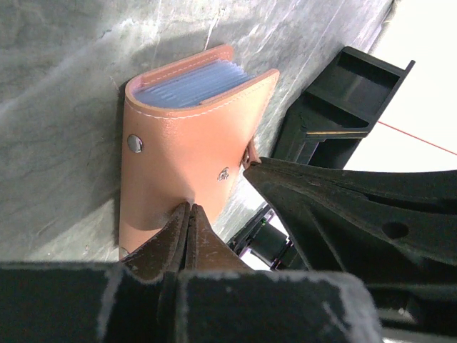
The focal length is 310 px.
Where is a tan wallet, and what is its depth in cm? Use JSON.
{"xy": [186, 144], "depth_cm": 11.4}
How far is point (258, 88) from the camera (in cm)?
13.2
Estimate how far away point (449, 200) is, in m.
0.121
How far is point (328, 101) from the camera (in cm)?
30.8
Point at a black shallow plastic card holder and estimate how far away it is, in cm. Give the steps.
Position in the image: (332, 117)
Edge pixels: (309, 86), (371, 128)
Size in the image = sqrt((371 - 309)^2 + (128 - 86)^2) = 75 px
Actual size: about 7.5 cm
Distance = focal length * actual size / size in the image = 310 * 7.5 / 75 = 31.0 cm
